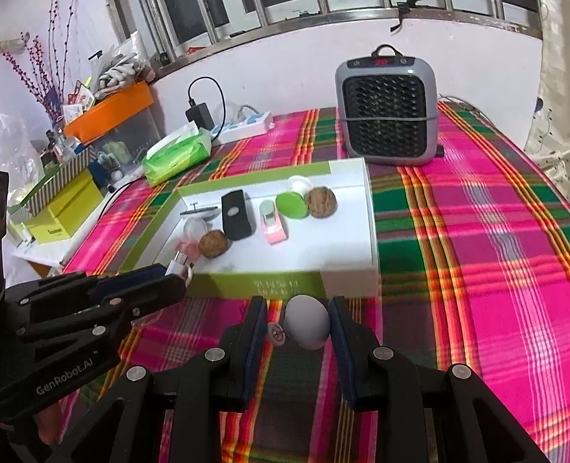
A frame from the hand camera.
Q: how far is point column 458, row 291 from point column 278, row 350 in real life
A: 13.7 cm
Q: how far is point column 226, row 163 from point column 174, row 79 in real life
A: 40.3 cm
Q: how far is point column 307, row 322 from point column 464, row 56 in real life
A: 62.8 cm
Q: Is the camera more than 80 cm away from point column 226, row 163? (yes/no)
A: No
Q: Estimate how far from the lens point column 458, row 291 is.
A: 15.9 cm
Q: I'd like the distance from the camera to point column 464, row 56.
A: 37.5 cm
